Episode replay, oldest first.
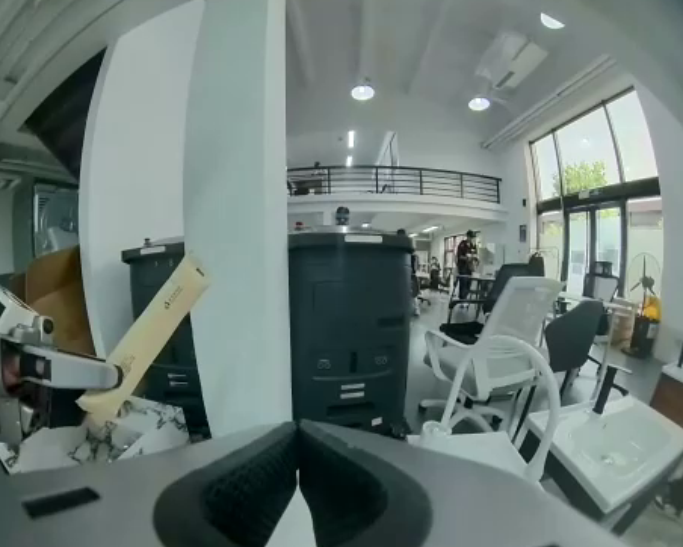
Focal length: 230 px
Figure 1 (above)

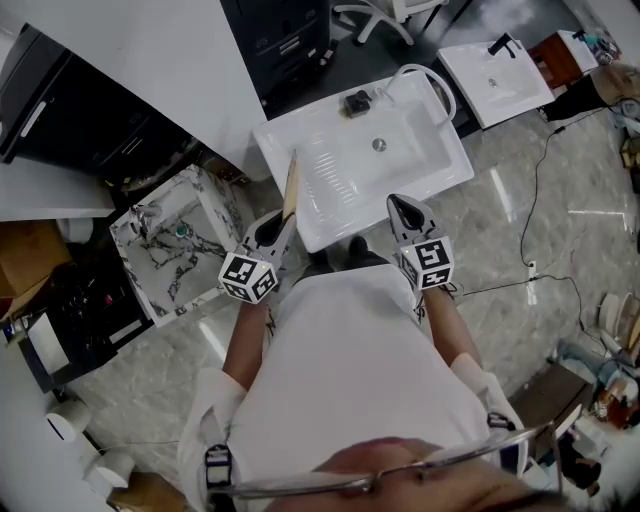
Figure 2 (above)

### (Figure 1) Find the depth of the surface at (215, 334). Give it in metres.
About 0.485 m.

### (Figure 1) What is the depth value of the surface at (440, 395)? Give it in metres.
About 1.508 m.

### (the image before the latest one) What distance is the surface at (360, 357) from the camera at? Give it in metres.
About 0.841 m.

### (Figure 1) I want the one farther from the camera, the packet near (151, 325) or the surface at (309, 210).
The surface at (309, 210).

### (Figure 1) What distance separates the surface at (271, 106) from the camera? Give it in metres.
About 0.508 m.

